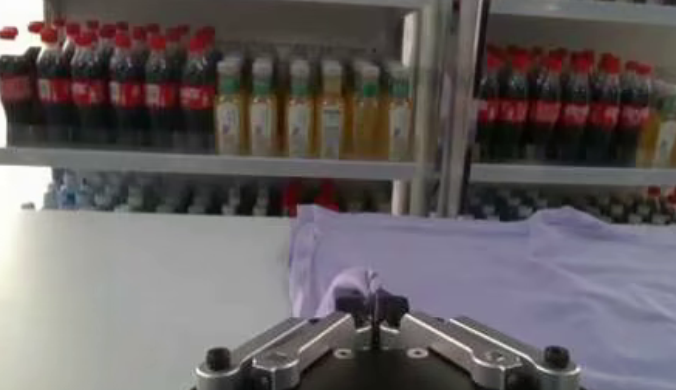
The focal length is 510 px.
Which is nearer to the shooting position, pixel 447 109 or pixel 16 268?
pixel 16 268

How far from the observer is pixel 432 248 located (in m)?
0.522

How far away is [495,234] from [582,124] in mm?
715

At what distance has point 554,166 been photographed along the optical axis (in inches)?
44.39

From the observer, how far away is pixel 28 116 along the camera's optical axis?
40.77 inches

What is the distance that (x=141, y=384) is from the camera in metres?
0.319

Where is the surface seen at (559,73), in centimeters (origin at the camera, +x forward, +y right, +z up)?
(110.2, 48.8, 26.8)

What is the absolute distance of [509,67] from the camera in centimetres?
111.9

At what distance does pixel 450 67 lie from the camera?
0.964 m

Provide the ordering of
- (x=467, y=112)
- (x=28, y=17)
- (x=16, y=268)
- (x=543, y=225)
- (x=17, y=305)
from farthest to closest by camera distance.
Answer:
1. (x=28, y=17)
2. (x=467, y=112)
3. (x=543, y=225)
4. (x=16, y=268)
5. (x=17, y=305)

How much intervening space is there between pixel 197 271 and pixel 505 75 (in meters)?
0.883

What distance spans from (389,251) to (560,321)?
16.8 cm

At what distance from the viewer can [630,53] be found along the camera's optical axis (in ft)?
4.748

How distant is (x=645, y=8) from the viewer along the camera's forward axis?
1051 mm

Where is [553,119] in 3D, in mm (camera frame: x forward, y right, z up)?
(1121, 481, 168)

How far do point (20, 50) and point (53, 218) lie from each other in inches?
26.28

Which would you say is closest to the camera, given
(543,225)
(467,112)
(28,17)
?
(543,225)

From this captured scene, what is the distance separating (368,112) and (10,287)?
0.796m

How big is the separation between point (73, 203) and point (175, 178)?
247mm

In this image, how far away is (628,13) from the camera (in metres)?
1.055

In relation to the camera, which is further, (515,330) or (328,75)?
(328,75)

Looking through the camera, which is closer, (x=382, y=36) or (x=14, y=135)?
(x=14, y=135)

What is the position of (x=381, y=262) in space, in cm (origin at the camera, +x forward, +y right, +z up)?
(48.5, 4.1, -6.3)
